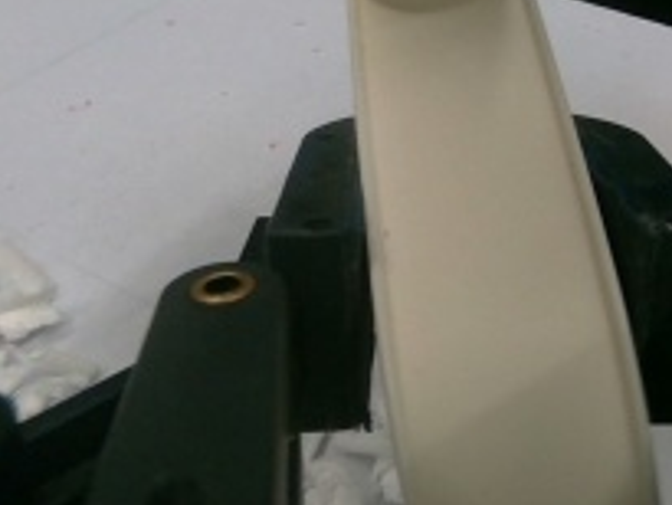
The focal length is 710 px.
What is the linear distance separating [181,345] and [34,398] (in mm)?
154

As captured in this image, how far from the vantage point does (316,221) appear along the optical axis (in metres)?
0.083

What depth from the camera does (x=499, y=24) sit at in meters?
0.089

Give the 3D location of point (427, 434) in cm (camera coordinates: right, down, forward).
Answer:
(0.9, 1.8, 7.2)

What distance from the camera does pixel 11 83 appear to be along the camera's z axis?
31.1 cm

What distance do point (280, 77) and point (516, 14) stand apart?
0.785 feet

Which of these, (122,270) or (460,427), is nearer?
(460,427)

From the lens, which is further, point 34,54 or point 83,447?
point 34,54

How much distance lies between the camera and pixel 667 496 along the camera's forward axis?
0.185 metres

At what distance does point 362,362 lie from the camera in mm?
84

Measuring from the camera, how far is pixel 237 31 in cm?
34.6

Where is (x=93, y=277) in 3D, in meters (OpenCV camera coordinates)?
(-0.076, 0.008, 0.238)

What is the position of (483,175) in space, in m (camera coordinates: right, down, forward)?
(0.017, -0.009, 0.080)

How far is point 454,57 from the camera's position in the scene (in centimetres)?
8.8

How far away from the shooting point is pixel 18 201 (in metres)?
0.262

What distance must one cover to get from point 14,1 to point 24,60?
0.055 metres

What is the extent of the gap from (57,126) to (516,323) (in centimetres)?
25.9

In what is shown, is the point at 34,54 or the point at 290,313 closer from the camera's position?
the point at 290,313

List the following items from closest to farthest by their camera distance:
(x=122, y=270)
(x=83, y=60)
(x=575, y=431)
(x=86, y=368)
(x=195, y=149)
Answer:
(x=575, y=431) < (x=86, y=368) < (x=122, y=270) < (x=195, y=149) < (x=83, y=60)

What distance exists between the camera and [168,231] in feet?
0.830

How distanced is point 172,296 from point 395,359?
0.98 inches

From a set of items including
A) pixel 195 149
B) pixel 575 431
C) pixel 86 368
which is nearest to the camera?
pixel 575 431
